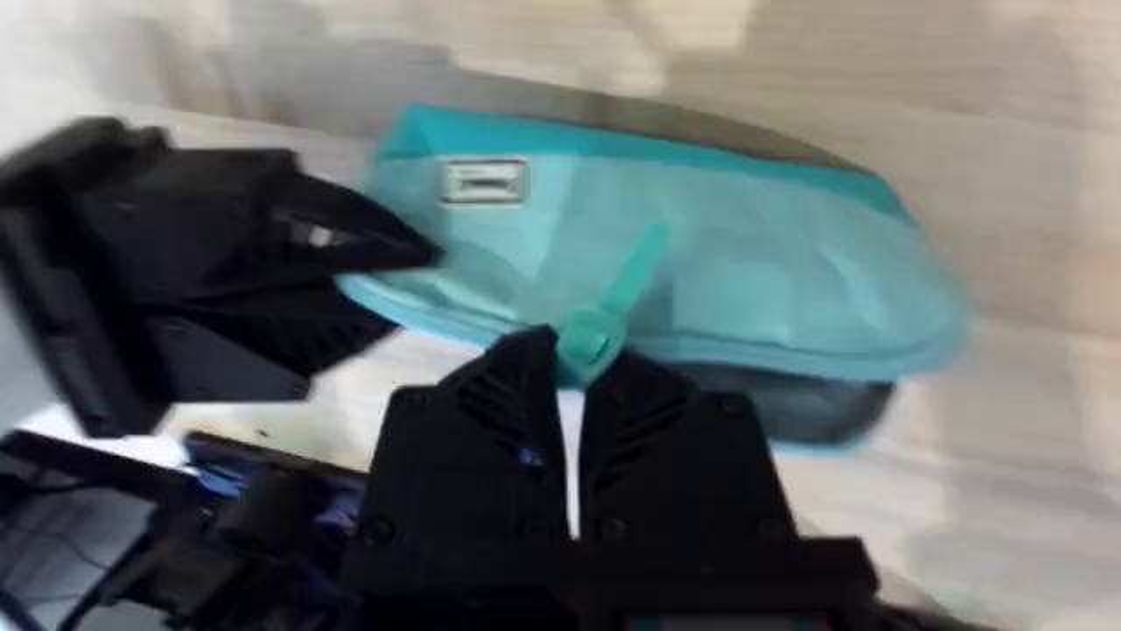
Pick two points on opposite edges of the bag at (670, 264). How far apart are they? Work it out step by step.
True size: about 22.6 cm
Endpoints: (369, 177), (958, 347)
Size in the image = sqrt((958 - 369)^2 + (347 - 177)^2) = 613 px
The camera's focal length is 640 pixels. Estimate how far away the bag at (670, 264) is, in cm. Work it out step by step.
Depth = focal length * true size / size in the image = 640 * 22.6 / 613 = 23.6 cm
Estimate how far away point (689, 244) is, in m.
0.220
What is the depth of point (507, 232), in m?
0.228
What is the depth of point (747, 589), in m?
0.098
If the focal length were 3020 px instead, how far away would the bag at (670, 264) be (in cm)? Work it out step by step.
Depth = focal length * true size / size in the image = 3020 * 22.6 / 613 = 111.3 cm
